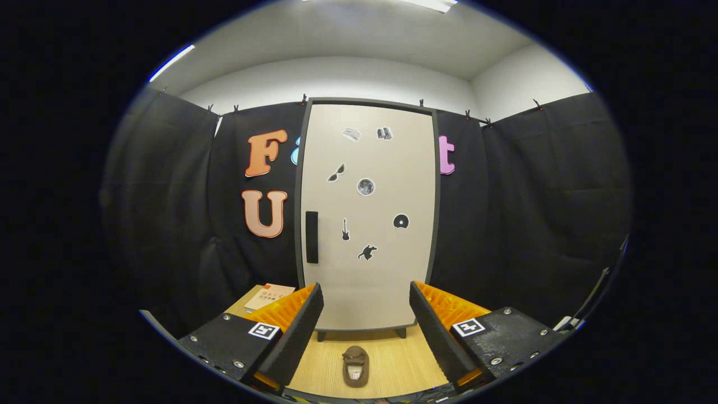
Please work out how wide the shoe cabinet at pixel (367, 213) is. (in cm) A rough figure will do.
36 centimetres
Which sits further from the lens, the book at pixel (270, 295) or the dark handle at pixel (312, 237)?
Looks like the book.
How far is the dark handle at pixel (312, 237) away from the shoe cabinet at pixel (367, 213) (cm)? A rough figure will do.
Best guess: 15 centimetres.
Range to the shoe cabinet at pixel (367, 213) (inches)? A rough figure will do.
Its depth is about 17 inches.
